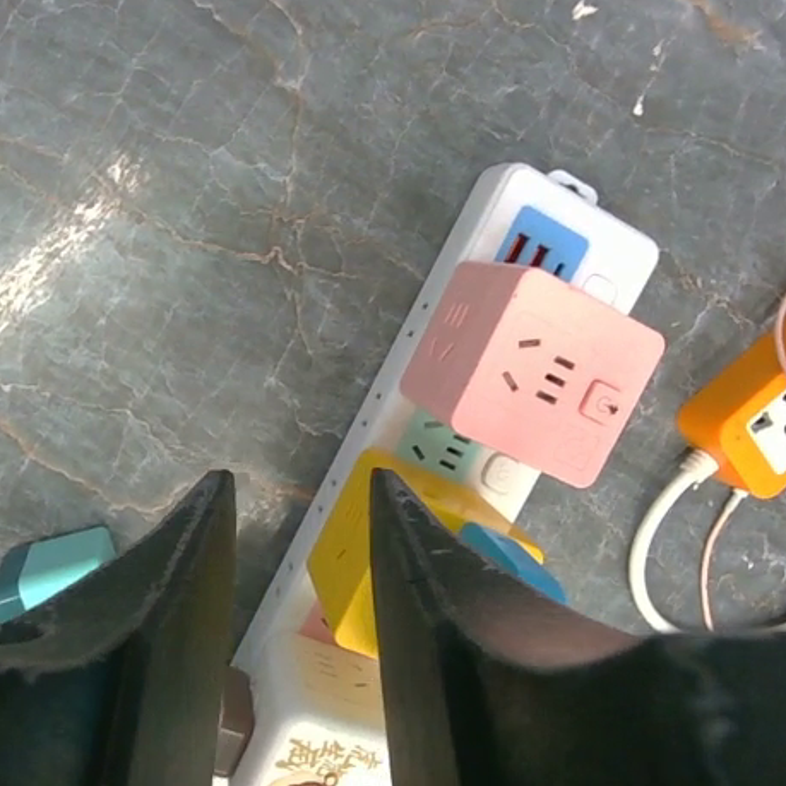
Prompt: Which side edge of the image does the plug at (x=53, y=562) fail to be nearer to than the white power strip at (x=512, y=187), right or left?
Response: right

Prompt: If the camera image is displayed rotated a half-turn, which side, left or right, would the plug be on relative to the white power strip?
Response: right

